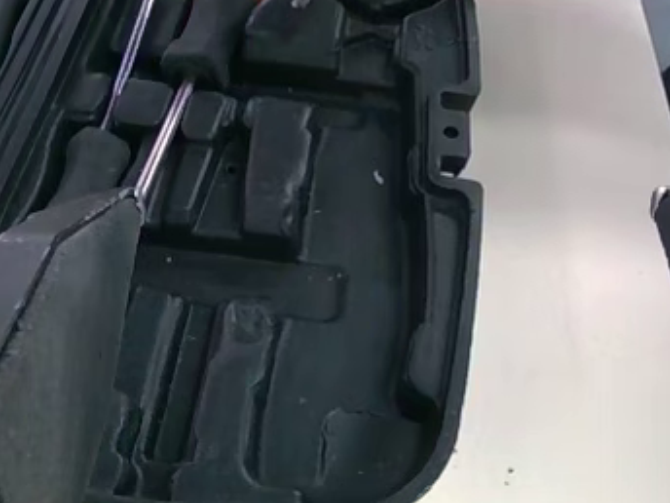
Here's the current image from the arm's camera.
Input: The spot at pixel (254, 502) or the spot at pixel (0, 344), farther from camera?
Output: spot at pixel (254, 502)
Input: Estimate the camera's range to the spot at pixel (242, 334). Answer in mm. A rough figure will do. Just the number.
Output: 211
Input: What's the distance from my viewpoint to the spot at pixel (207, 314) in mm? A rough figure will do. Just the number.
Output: 221
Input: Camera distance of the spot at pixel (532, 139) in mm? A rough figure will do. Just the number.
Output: 279
